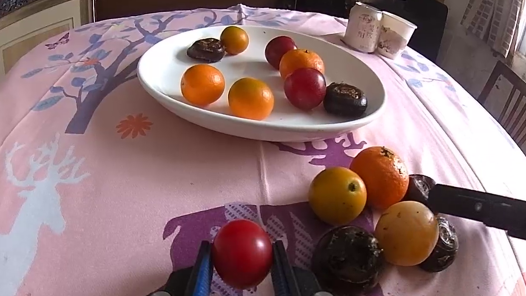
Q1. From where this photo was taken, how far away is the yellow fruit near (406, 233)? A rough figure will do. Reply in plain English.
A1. The yellow fruit near (406, 233) sits about 5 inches away.

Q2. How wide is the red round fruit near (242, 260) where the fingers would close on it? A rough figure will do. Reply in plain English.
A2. That'd be about 1 inch.

